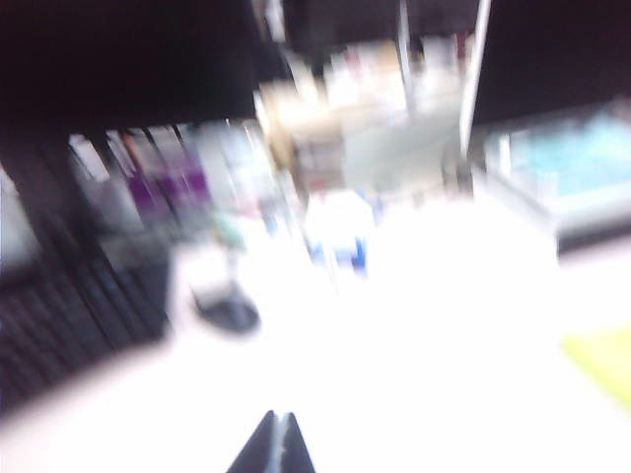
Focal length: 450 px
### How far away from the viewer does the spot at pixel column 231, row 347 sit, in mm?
557 mm

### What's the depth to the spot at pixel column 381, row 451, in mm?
444 mm

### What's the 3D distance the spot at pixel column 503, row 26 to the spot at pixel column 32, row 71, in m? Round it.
0.51 m

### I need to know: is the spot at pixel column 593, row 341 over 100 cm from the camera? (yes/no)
no

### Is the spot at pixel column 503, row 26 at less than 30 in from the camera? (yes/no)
yes

